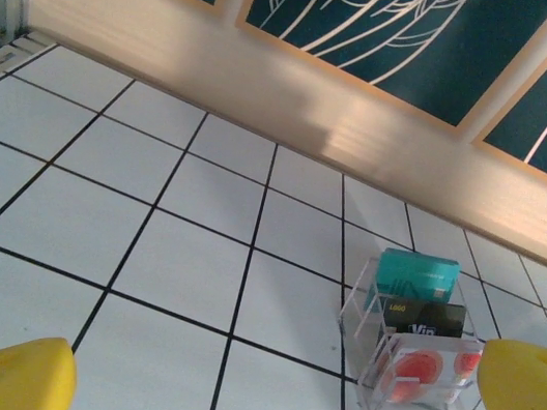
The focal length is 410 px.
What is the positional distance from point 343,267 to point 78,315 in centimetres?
25.6

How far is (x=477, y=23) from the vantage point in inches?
18.56

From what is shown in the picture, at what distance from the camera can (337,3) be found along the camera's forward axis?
47.6 centimetres

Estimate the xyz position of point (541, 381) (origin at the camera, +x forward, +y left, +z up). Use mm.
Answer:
(74, -49, -32)

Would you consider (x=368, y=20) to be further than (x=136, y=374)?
Yes

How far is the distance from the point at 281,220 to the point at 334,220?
0.244 feet

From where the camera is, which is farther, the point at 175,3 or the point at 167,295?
the point at 175,3

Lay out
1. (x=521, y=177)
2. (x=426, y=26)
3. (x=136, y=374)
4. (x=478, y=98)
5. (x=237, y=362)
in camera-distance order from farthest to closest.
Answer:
1. (x=521, y=177)
2. (x=478, y=98)
3. (x=426, y=26)
4. (x=237, y=362)
5. (x=136, y=374)

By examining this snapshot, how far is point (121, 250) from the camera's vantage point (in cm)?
33.1

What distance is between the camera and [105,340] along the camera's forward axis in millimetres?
275

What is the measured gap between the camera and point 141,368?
0.891ft

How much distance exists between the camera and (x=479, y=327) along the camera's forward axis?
0.45 meters

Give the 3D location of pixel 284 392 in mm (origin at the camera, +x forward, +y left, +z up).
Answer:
(302, -8, -140)

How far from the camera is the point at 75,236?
0.32 meters

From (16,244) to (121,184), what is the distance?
109 millimetres

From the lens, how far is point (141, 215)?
36.5 cm

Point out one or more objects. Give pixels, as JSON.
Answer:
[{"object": "small clear box", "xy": [416, 353]}]

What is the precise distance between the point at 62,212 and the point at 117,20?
30.1 cm
